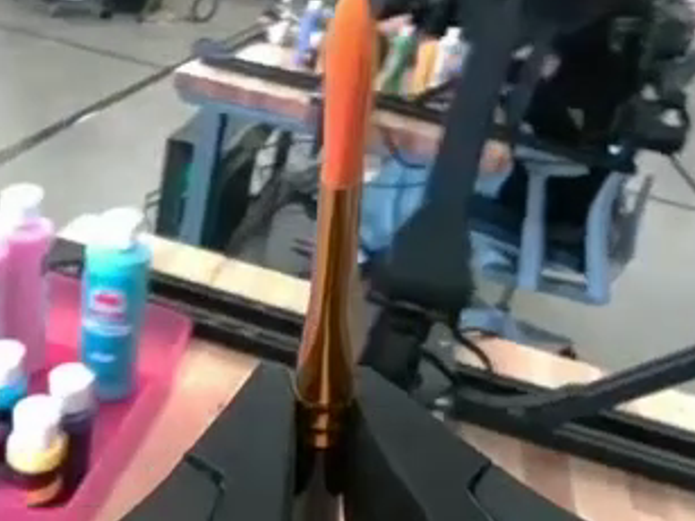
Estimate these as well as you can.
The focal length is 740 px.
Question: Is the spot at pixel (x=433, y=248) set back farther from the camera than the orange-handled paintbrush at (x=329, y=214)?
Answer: yes

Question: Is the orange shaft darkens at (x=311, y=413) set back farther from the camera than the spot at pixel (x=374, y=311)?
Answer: no

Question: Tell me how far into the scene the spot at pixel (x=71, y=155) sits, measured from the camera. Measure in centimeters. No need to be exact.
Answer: 334 centimeters

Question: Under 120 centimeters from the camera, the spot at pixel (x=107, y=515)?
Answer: yes

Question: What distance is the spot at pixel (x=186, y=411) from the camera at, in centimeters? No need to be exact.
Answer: 62 centimeters

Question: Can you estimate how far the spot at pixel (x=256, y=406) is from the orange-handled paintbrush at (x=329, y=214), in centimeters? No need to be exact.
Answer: 3 centimeters

